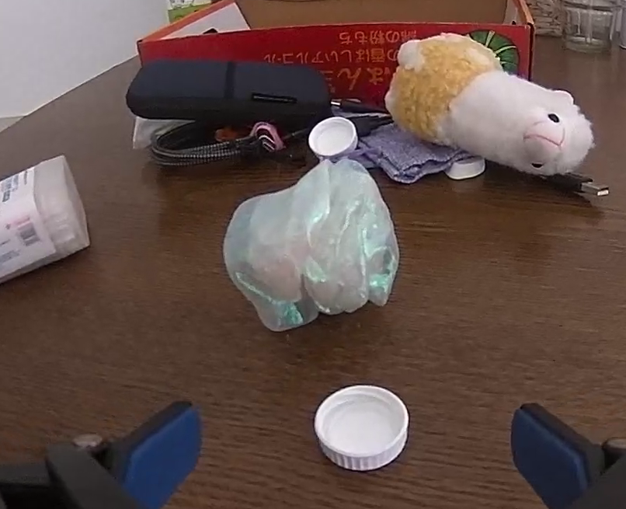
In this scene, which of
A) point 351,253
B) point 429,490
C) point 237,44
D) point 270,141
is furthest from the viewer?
point 237,44

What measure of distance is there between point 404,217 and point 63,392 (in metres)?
0.190

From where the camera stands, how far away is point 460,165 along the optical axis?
330 mm

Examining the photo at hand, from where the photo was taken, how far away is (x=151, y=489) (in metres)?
0.101

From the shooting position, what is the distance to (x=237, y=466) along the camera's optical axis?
0.601 ft

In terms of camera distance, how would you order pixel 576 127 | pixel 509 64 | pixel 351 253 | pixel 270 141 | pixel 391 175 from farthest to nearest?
1. pixel 509 64
2. pixel 270 141
3. pixel 391 175
4. pixel 576 127
5. pixel 351 253

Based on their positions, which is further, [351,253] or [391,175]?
[391,175]

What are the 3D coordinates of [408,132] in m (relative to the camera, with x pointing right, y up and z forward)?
(0.056, 0.072, 0.331)

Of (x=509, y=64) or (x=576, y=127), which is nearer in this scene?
(x=576, y=127)

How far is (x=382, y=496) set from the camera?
16.7 centimetres

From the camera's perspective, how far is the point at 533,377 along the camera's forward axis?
199 mm

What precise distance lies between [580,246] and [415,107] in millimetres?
119

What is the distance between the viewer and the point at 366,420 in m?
0.184

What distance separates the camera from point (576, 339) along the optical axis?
0.694 feet

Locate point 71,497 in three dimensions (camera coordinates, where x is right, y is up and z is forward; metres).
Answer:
(-0.035, -0.034, 0.072)

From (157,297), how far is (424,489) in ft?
0.517

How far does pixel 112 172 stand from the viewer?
40.9cm

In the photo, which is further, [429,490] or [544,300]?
[544,300]

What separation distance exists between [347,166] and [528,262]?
3.98 inches

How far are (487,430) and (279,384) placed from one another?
79mm

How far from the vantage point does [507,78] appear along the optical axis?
0.297 meters

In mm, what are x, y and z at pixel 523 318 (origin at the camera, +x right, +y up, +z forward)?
(87, -26, 227)

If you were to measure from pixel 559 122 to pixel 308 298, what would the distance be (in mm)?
167
